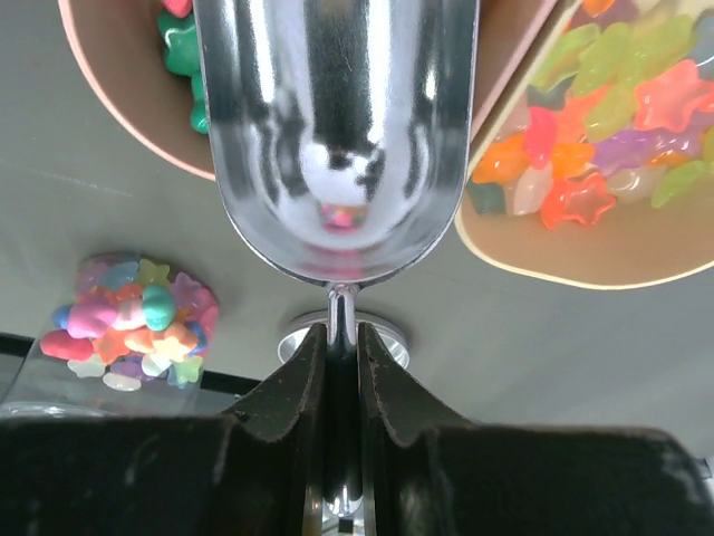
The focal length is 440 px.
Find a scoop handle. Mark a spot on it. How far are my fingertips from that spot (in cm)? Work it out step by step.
Where the fingertips would meet: at (346, 331), depth ≈ 14.9 cm
Scoop handle: at (340, 471), depth ≈ 10.0 cm
Ahead = object depth − fingertip depth = 10.0 − 14.9 = -4.9 cm
Right of the fingertips ≈ 0.0 cm
Down from the fingertips ≈ 2.6 cm
Distance = √(ahead² + right² + down²) = √((-4.9)² + 0.0² + 2.6²) = 5.5 cm
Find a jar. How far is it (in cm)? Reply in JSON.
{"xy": [123, 345], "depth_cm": 23.0}
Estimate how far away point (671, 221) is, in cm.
16.1
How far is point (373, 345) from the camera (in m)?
0.122
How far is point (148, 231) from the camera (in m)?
0.219
